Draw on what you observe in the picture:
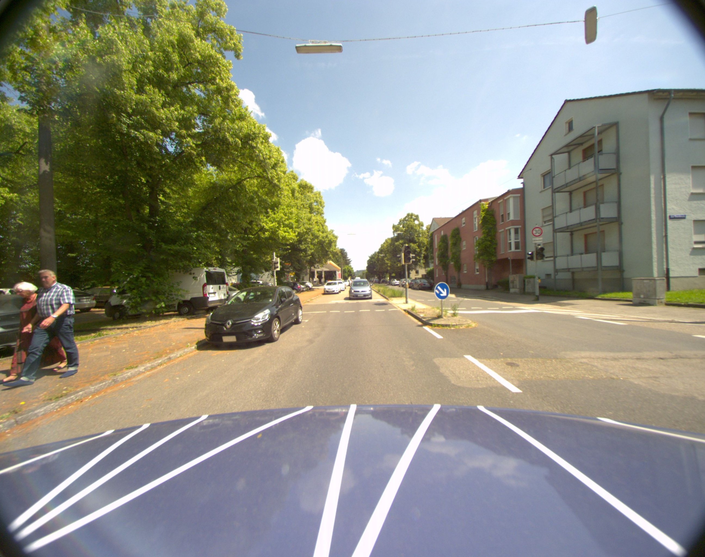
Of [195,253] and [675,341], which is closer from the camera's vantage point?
[675,341]

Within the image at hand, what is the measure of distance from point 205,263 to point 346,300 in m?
10.7

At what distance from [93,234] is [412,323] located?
23.8 metres

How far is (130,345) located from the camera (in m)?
6.65

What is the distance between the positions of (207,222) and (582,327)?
15771mm

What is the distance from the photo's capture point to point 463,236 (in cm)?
2984

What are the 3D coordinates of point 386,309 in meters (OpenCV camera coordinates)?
(1.74, 1.52, 13.36)

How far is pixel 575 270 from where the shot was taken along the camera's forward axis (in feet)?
50.7

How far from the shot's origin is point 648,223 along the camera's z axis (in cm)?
1265

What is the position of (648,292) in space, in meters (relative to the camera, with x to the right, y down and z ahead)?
(12.41, 0.48, 10.41)

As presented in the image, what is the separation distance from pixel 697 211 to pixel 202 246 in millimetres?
24285

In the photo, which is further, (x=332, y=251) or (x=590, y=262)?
(x=332, y=251)

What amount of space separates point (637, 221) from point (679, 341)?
11154 millimetres

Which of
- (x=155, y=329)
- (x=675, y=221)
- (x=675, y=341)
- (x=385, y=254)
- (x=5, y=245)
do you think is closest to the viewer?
(x=675, y=341)

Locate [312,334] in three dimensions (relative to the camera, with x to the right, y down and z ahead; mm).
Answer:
(-1316, 1683, 7846)

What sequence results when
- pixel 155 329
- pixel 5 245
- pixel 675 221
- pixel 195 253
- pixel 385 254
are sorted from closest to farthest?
pixel 155 329 < pixel 195 253 < pixel 675 221 < pixel 5 245 < pixel 385 254

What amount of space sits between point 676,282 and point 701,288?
1.29m

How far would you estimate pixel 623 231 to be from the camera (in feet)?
45.3

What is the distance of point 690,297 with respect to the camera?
1092 centimetres

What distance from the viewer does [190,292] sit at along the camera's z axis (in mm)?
10895

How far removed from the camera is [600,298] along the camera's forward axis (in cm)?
1321

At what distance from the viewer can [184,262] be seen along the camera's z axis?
10324 mm

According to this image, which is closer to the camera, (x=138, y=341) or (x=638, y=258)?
(x=138, y=341)
